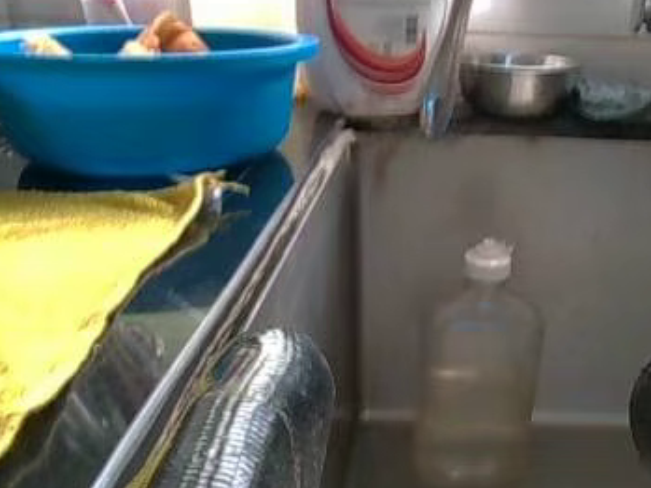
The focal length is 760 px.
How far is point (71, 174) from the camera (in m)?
0.341
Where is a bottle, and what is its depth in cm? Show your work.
Location: (482, 345)
Edge pixels: (425, 357), (536, 369)
Apparent span = sqrt((536 - 425)**2 + (369 - 357)**2) = 112 px
Actual span ~ 7.7 cm
Depth = focal length * actual span / apparent span = 760 * 7.7 / 112 = 52.2 cm
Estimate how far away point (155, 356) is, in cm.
19.7
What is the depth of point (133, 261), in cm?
24.8
